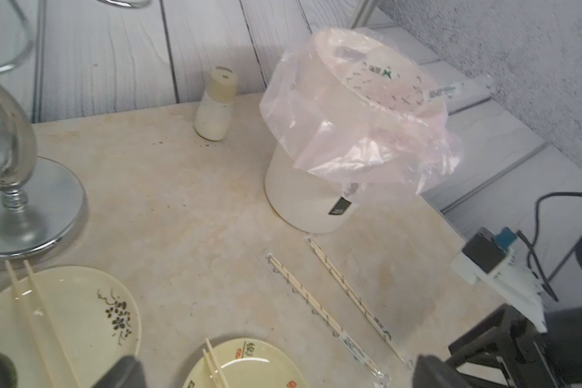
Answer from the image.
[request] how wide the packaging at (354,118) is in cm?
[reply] 23.7
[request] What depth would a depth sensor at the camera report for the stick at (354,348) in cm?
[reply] 44.9
